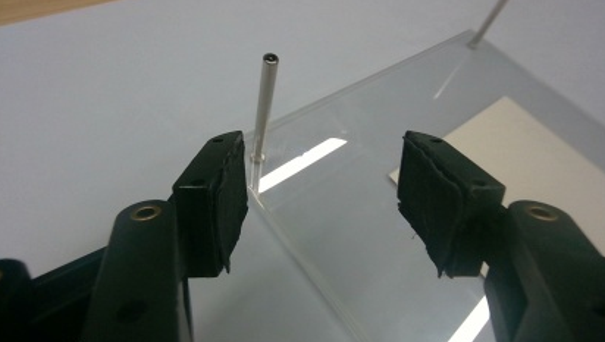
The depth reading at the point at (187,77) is 20.2 cm.
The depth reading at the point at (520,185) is 19.5 cm.
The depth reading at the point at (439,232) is 8.5 cm.
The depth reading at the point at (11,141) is 16.1 cm.
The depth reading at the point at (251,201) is 16.2 cm.
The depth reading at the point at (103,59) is 20.0 cm.
